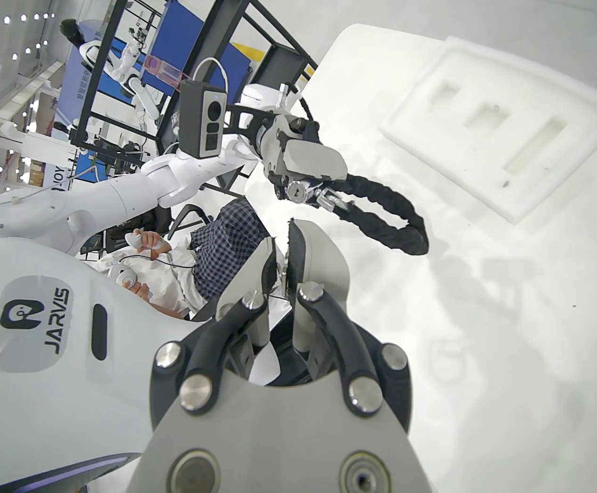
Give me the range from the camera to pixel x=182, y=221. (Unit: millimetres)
It's roughly 1108 millimeters from the lens.
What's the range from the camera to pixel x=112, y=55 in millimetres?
Depth: 1826 millimeters.
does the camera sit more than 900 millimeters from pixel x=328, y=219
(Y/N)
N
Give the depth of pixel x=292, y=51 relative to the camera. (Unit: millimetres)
Somewhere near 992 millimeters.
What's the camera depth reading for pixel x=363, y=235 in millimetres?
Looks like 495 millimeters.
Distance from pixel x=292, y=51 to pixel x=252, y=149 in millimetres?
Around 1048 millimeters.
